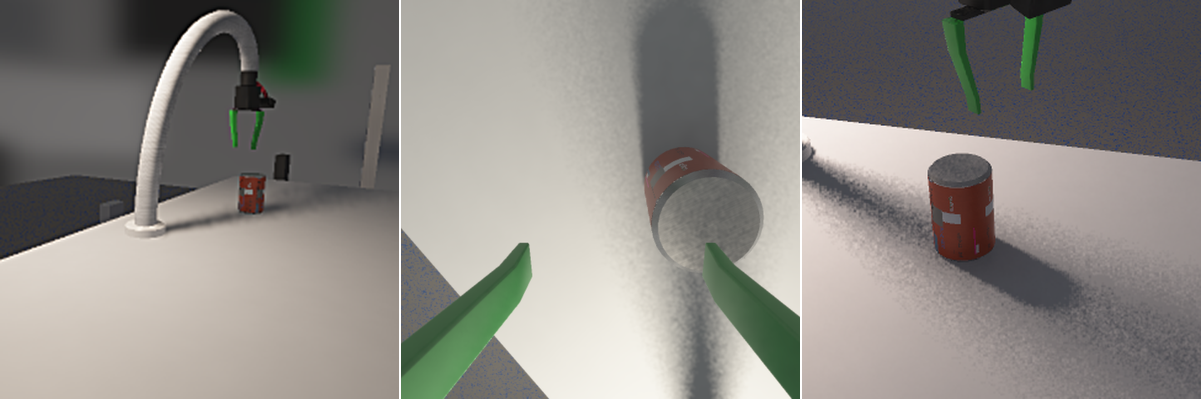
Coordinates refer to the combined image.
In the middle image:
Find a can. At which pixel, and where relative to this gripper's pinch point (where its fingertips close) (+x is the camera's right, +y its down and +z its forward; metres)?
(700, 207), offset (0.057, -0.021, 0.061)

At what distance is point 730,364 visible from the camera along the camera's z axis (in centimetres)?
36.6

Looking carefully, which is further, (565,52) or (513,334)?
(513,334)

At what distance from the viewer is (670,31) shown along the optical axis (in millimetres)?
266

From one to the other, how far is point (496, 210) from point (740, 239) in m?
0.237

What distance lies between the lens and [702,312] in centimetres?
34.7

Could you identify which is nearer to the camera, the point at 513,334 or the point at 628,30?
the point at 628,30

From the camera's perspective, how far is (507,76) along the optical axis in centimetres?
29.0

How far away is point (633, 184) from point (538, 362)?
9.87 inches

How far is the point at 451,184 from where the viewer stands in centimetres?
32.5

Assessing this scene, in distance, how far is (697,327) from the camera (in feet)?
1.160

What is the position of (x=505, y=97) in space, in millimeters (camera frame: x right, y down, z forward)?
(-86, -94, 295)

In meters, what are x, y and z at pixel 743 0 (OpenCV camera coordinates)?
(0.120, -0.166, 0.254)

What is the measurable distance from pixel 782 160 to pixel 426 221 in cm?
36.5

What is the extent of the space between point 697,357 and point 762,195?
0.680 feet

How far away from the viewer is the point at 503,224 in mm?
334

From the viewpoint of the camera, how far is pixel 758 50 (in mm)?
264
